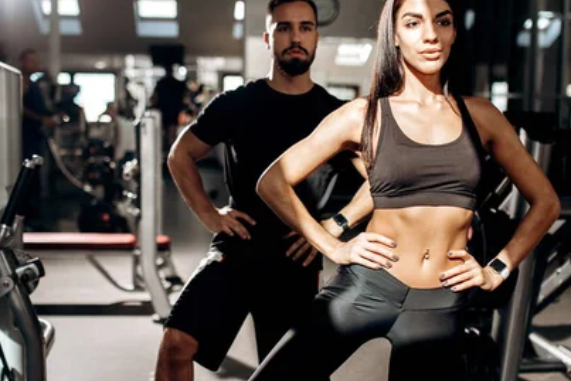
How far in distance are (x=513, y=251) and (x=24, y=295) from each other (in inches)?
51.3

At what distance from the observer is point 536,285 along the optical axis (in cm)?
321

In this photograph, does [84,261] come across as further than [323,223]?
Yes

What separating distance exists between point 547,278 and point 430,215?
7.62 feet

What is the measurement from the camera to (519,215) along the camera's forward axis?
2915mm

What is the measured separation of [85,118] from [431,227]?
7.71 meters

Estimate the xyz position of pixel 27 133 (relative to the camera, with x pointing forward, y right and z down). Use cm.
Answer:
(779, -245, -54)

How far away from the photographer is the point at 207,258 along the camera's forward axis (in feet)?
7.71

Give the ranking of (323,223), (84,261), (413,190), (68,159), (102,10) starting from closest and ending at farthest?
(413,190)
(323,223)
(84,261)
(68,159)
(102,10)

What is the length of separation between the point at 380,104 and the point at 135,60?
17183mm

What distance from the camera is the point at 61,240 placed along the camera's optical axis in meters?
4.87

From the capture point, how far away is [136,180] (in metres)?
5.35

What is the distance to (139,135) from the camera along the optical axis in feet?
15.7

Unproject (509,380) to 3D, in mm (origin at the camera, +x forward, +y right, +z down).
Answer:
(2990, 803, 682)

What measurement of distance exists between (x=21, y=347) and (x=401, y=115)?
151cm

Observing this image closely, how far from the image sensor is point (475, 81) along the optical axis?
506 inches

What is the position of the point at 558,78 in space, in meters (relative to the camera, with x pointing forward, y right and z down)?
(10.30, 3.36, -1.38)

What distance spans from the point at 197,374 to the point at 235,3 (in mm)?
13551

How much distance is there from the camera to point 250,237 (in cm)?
231

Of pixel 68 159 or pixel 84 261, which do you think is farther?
pixel 68 159

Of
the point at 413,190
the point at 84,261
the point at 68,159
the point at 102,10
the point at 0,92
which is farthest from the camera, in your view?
the point at 102,10

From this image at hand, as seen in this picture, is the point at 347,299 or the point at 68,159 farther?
the point at 68,159

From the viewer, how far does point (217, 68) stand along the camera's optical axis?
18.5 metres
